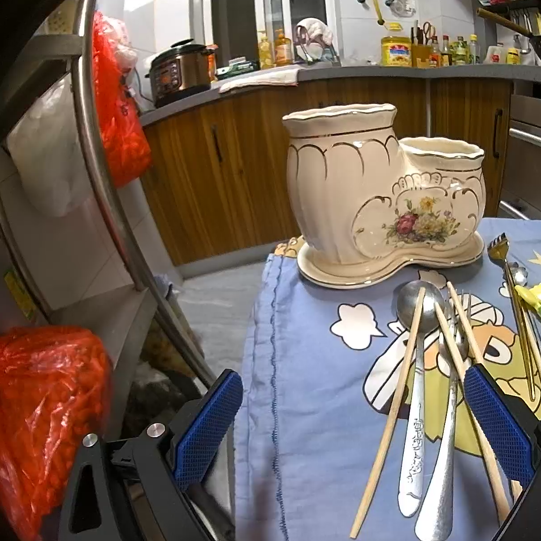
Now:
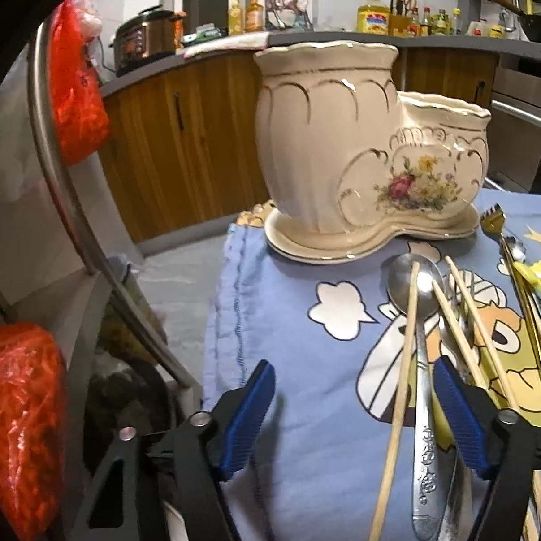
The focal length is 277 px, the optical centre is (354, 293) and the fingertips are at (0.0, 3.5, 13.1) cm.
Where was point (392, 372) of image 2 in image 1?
[393, 375]
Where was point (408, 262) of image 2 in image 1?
[415, 287]
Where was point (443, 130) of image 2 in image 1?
[439, 174]
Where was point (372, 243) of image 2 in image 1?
[386, 271]
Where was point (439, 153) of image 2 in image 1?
[437, 194]
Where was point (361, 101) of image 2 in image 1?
[366, 159]
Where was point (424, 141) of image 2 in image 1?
[423, 184]
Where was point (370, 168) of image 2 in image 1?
[377, 211]
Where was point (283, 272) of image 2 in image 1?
[311, 295]
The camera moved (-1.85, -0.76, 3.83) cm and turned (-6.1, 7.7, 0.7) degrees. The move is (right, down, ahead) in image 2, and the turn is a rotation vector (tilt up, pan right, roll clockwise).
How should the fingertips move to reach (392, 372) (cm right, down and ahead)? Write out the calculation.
In image 1: (393, 375)
Lens distortion: small
With the camera's turn undone = (393, 375) rotated by (6.1, -7.7, -0.7) degrees = (356, 343)
Disparity in x = 356 − 392 = -36 px
Pixels from centre = 356 − 354 = 2 px
Depth = (focal length × move right − pixels from centre × move ahead) / disparity = (277 × (-1.85) − 2 × 3.83) / (-36) = (-512.45 − 7.66) / (-36) = -520.11 / (-36) = 14.4 cm
Right of the camera ≈ 2.0 cm
Down from the camera ≈ 4.3 cm
From the fingertips = (right, down, depth) − fingertips = (2.0, 4.3, 14.4) − (0.0, 3.5, 13.1) = (2.0, 0.8, 1.3) cm
Between the fingers? maybe
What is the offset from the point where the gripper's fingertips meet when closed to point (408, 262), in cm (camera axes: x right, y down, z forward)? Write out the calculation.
In image 1: (415, 287)
Lens distortion: small
With the camera's turn undone = (415, 287) rotated by (6.1, -7.7, -0.7) degrees = (377, 257)
Disparity in x = 377 − 408 = -31 px
Pixels from centre = 377 − 354 = 23 px
Depth = (focal length × move right − pixels from centre × move ahead) / disparity = (277 × (-1.85) − 23 × 3.83) / (-31) = (-512.45 − 88.09) / (-31) = -600.54 / (-31) = 19.4 cm
Right of the camera = (x − centre x) × depth / focal length = (408 − 354) × 19.4 / 277 = 3.8 cm
Down from the camera = (y − centre y) × depth / focal length = (262 − 293) × 19.4 / 277 = -2.2 cm
From the fingertips = (right, down, depth) − fingertips = (3.8, -2.2, 19.4) − (0.0, 3.5, 13.1) = (3.8, -5.7, 6.3) cm
Between the fingers? no
